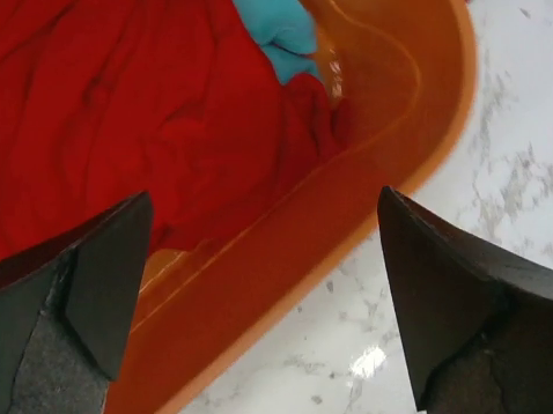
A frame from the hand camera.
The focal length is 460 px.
- Euclidean distance to the red cloth at (123, 81) from fingertips: 183 millimetres
